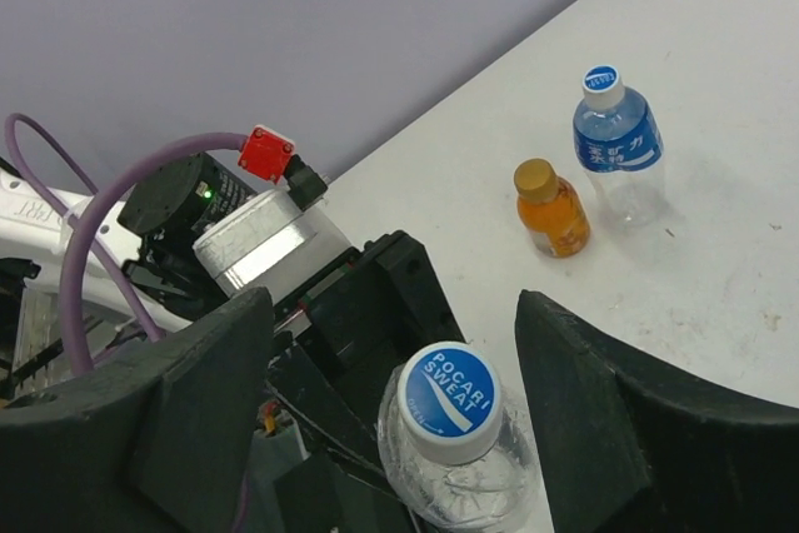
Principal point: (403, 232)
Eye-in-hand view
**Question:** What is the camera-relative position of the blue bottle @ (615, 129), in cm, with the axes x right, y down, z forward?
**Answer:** [18.0, -8.7, 46.0]

